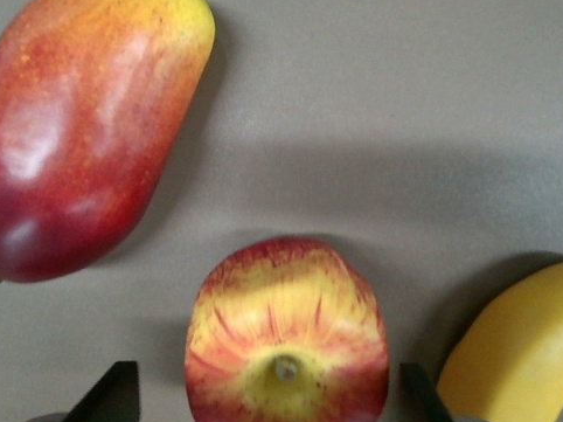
Q1. If every pixel's x is replaced by image width minus x, does the mango located at [67, 119] then sit to the right or left of the banana located at [550, 347]?
A1. Right

Q2. Packing a shelf left to right in the order shown in the photo, does the mango located at [67, 119] go in before or after the banana located at [550, 347]?
A2. Before

Q3. If the items were listed from top to bottom as they appear in the image, would the apple located at [285, 369] come before the mango located at [67, 119]?
A3. No

